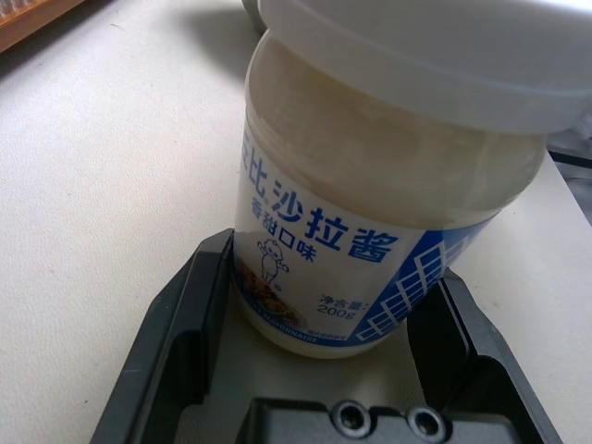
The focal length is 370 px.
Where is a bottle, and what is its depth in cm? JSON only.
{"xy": [398, 173], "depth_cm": 5.4}
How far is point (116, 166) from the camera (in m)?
0.130
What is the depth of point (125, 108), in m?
0.153
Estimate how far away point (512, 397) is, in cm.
6.4
